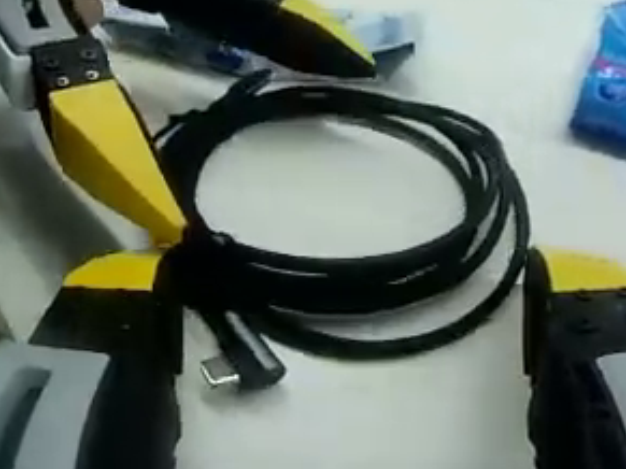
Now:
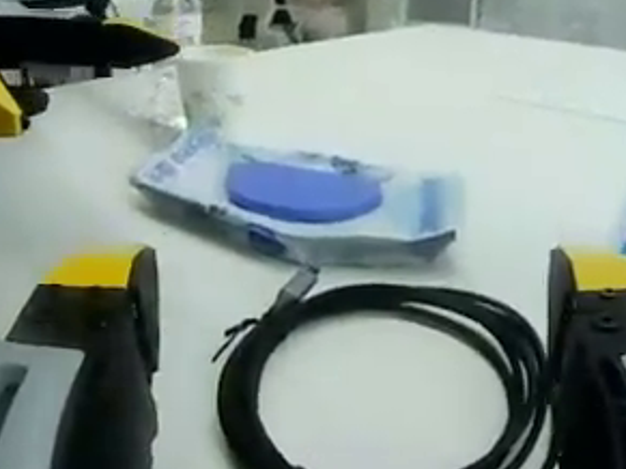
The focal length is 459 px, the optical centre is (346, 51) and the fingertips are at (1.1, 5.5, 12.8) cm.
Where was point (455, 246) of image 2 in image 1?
[415, 67]
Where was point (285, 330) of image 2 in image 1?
[233, 127]
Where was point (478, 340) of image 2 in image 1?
[435, 146]
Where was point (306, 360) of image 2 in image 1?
[254, 158]
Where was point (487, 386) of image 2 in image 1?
[446, 189]
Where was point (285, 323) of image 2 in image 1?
[233, 120]
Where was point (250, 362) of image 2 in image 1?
[192, 153]
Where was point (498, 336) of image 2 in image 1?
[456, 142]
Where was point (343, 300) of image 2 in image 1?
[297, 105]
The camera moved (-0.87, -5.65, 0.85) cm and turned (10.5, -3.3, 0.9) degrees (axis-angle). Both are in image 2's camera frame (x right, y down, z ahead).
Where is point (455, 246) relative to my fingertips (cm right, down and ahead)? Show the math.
In image 1: (415, 67)
Lens distortion: too large to triangulate
Depth by eye: about 25.3 cm
Right of the camera: about 6.5 cm
Down from the camera: about 11.7 cm
Offset = (right, down, depth) - fingertips = (6.5, 11.7, 25.3) - (1.1, 5.5, 12.8) = (5.4, 6.2, 12.5) cm
Is that point where the fingertips would close? no
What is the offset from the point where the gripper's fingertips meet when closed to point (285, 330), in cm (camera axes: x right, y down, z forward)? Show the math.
In image 1: (233, 127)
Lens distortion: too large to triangulate
Depth by eye: about 17.2 cm
Right of the camera: about -2.7 cm
Down from the camera: about 12.2 cm
Offset = (right, down, depth) - fingertips = (-2.7, 12.2, 17.2) - (1.1, 5.5, 12.8) = (-3.8, 6.7, 4.4) cm
Is that point where the fingertips would close? no
